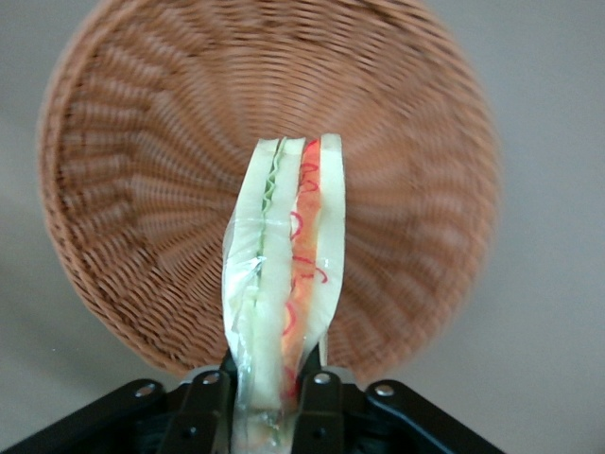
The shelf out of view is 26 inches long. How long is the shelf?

26 inches

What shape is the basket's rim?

The basket's rim is round.

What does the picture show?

A black gripper holds a wrapped sandwich, possibly a toy one, over a brown woven basket.

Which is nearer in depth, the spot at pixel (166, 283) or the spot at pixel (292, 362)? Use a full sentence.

Between the spot at pixel (292, 362) and the spot at pixel (166, 283), the nearer to the camera turns out to be the spot at pixel (292, 362).

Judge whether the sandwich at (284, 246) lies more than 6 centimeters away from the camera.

Yep.

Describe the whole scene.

A round brown wicker basket sits on a plain grey surface. Above it, a black gripper reaching in from the bottom edge holds a sandwich-like item in clear wrapping, with pale layers and green and orange-red fillings.

